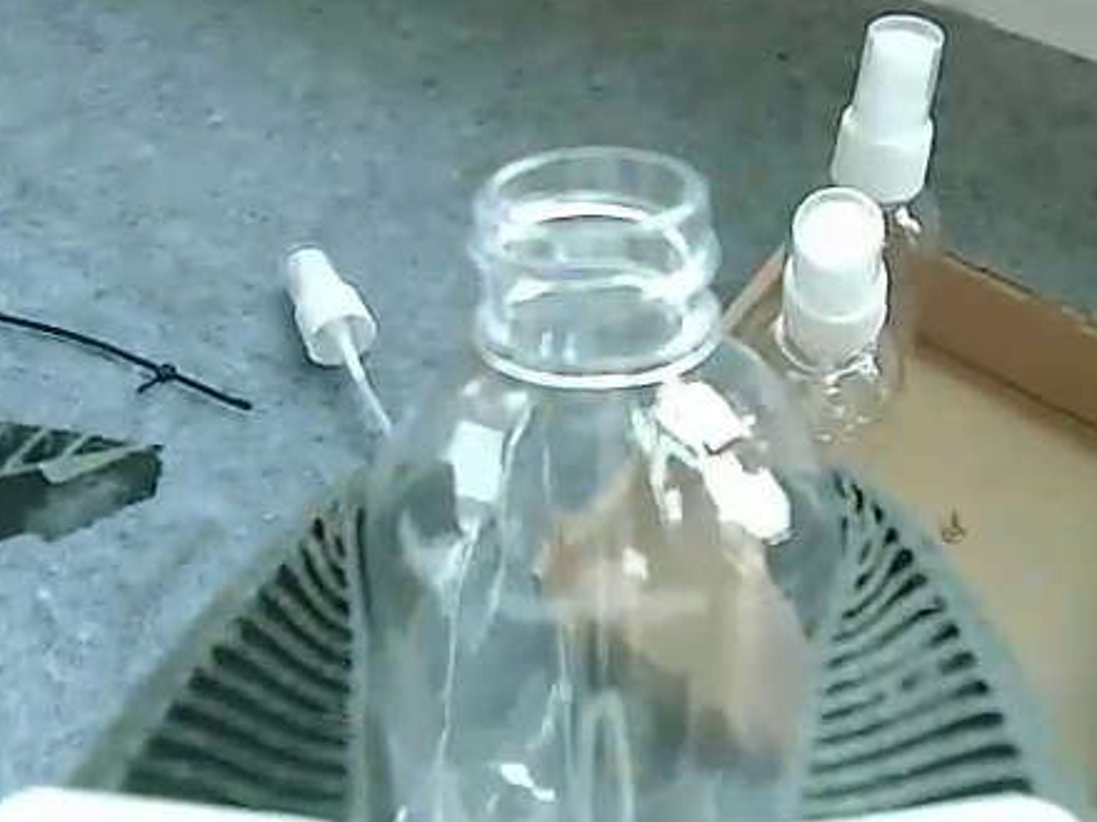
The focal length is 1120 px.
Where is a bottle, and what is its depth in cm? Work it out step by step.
Position in the image: (603, 528)
Endpoints: (366, 505), (835, 505)
Size in pixels = 835 - 366 = 469 px
Physical size ≈ 4.4 cm
Depth = focal length × physical size / size in pixels = 1120 × 4.4 / 469 = 10.5 cm
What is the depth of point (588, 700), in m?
0.098
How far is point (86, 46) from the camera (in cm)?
47.5
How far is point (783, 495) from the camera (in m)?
0.103
